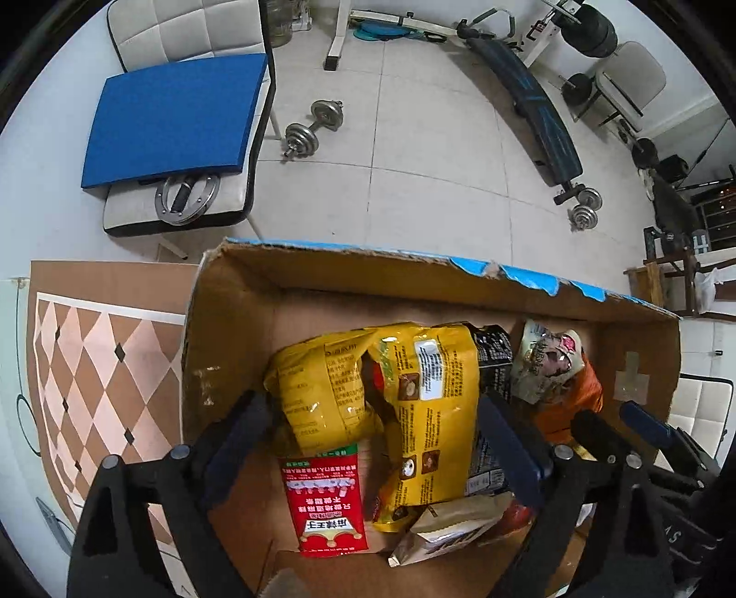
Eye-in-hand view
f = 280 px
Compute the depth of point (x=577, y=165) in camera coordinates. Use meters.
0.989m
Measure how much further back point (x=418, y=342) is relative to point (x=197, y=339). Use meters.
0.087m
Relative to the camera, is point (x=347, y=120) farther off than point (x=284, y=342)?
yes
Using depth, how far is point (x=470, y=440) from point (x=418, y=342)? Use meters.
0.078m
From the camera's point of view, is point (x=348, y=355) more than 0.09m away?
yes
